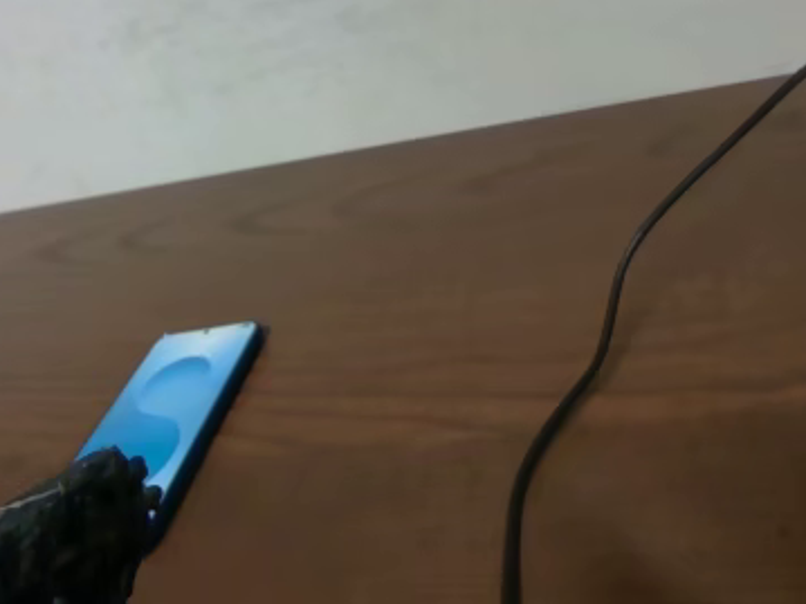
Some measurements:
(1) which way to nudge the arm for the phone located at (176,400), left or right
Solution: The phone located at (176,400)? left.
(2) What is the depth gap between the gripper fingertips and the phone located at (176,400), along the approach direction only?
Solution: About 24.9 cm, forward only.
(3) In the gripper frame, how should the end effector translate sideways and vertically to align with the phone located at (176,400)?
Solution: Move the gripper 16.8 cm to the left and 17.7 cm down.
